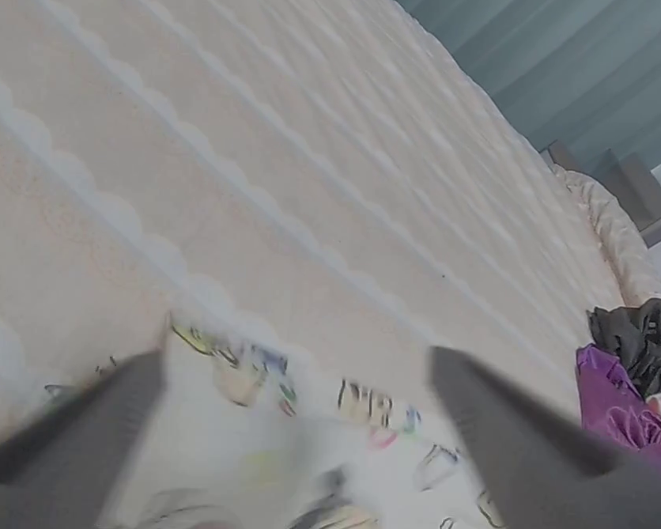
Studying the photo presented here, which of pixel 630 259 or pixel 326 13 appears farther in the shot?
pixel 630 259

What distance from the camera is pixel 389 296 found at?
0.288m

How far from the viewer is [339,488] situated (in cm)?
18.7

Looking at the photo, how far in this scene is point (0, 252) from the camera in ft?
0.422

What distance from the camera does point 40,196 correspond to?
0.481 ft

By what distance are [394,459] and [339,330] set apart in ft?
0.249

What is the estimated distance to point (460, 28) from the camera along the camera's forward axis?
111.9 cm

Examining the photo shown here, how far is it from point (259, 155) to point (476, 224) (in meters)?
0.301

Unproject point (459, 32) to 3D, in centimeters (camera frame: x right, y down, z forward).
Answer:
(42.8, -70.9, 112.7)

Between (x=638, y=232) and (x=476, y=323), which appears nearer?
(x=476, y=323)

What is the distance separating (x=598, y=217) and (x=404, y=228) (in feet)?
3.086

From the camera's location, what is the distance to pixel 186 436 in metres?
0.155

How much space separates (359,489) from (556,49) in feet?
4.564

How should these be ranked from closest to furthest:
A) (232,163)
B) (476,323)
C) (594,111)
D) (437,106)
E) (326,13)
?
(232,163) → (476,323) → (326,13) → (437,106) → (594,111)

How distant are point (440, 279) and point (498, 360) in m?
0.092

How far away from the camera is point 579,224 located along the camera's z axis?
2.949ft

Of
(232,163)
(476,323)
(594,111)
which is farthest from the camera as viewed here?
(594,111)

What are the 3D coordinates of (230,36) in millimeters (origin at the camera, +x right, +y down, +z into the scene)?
(-82, -184, 294)

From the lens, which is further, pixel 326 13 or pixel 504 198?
pixel 504 198

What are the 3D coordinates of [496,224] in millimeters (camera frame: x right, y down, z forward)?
(214, -44, 516)

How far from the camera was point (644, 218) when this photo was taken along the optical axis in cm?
126.1

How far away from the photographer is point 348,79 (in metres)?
0.411

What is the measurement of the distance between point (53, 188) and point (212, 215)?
0.269 feet
